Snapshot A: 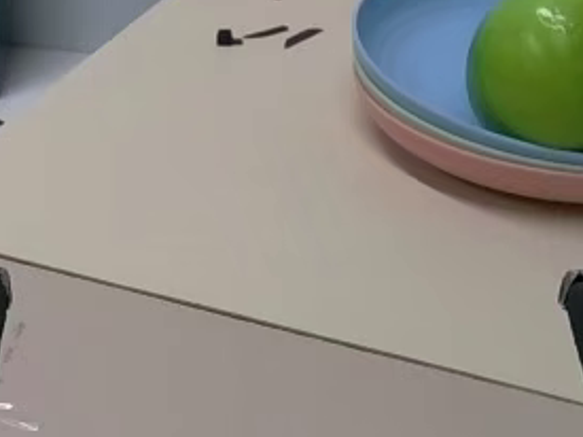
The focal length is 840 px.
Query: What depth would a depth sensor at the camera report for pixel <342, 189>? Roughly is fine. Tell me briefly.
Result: Estimated at 36 centimeters.
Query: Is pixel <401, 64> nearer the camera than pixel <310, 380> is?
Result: no
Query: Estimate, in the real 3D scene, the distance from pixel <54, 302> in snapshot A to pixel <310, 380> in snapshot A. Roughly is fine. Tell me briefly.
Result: Roughly 10 centimeters.
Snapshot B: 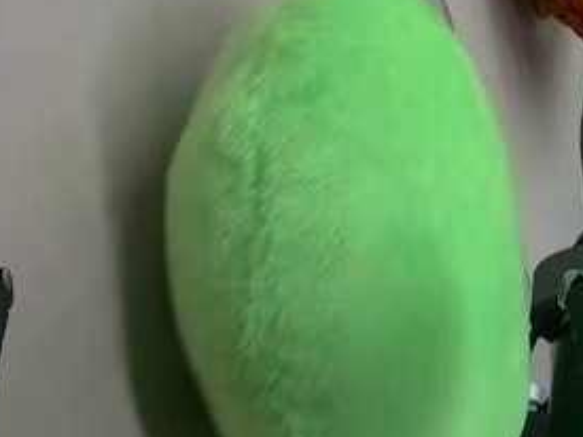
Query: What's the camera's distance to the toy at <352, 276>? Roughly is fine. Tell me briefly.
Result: Maybe 11 centimeters.
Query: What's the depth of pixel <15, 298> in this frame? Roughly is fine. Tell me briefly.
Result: Its depth is about 10 centimeters.
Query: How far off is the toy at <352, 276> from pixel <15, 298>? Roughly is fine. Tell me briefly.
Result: About 4 centimeters.
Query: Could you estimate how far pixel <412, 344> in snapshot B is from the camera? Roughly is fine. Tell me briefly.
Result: It's about 12 centimeters away.
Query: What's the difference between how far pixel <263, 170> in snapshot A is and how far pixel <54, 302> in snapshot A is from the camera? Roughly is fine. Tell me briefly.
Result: About 8 centimeters further away.
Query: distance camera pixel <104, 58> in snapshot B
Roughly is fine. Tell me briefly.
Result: Pixel <104, 58> in snapshot B sits about 12 centimeters away.
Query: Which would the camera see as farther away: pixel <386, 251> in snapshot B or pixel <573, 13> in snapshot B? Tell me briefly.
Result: Looks like pixel <573, 13> in snapshot B.
